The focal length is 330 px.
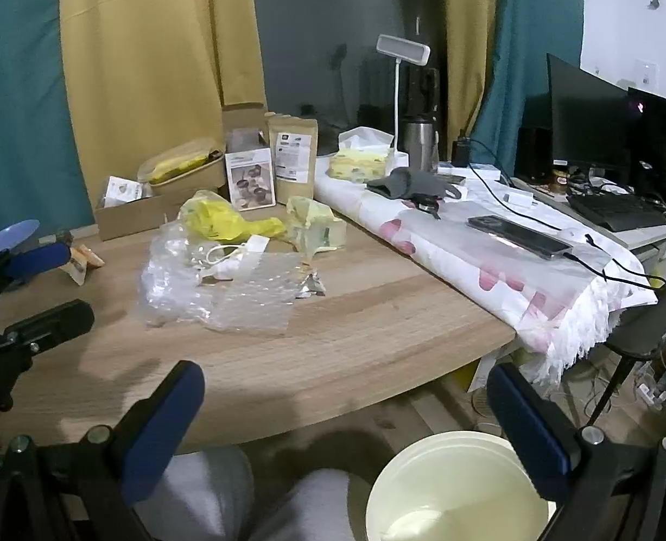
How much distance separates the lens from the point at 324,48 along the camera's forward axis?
0.78 meters

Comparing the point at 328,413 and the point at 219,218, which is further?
the point at 219,218

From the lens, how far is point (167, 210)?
588 millimetres

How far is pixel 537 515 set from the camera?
10.28 inches

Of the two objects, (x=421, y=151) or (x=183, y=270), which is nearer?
(x=183, y=270)

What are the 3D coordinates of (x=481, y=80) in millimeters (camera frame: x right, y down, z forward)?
(383, -495, 700)

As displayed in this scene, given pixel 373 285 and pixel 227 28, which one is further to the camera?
pixel 227 28

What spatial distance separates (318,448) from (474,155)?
3.201 ft

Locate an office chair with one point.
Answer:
(665, 313)

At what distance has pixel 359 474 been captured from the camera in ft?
2.75

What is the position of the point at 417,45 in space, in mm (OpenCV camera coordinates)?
(167, -452, 542)

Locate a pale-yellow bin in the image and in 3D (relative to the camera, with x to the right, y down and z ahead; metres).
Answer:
[453, 515], at (0.189, 0.397, 0.400)

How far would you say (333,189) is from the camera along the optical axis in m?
0.64

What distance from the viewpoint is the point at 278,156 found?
65.5cm

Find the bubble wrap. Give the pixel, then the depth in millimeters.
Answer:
(252, 292), 376 millimeters

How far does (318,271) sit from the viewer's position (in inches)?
18.21

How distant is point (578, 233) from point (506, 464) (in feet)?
1.34

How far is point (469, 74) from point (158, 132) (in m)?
0.78

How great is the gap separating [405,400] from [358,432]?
0.21 m

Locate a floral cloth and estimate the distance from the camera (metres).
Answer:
(502, 259), 0.382 metres

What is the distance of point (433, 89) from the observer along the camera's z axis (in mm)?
783
